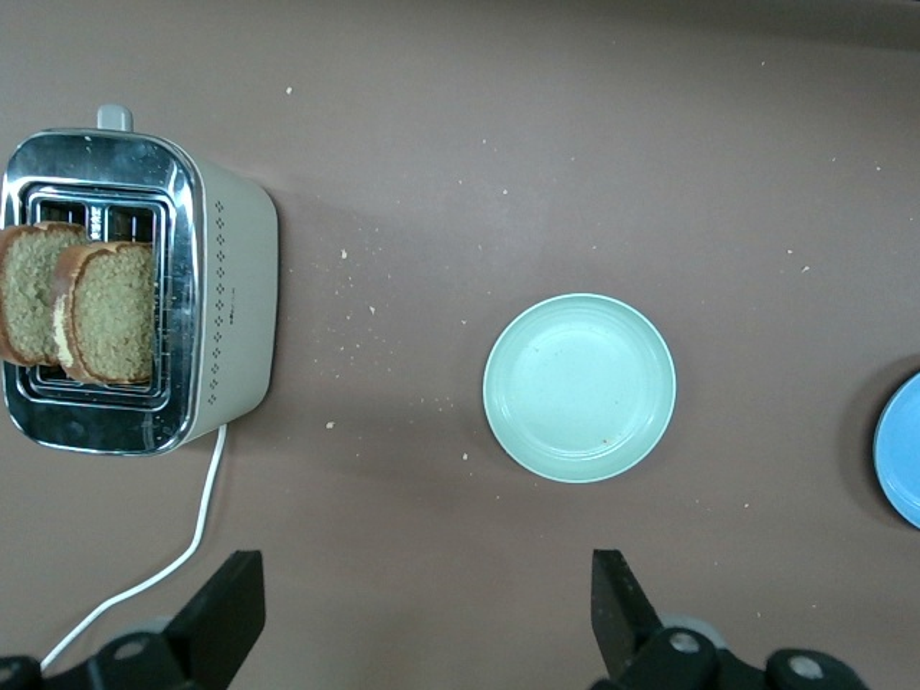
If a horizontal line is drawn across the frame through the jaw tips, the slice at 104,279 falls above it.
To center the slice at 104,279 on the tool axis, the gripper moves 24.7 cm to the left and 9.3 cm up.
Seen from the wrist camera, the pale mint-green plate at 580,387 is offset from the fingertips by 13.1 cm to the right.
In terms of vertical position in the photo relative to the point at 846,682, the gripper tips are further up.
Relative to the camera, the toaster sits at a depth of 40.9 cm.
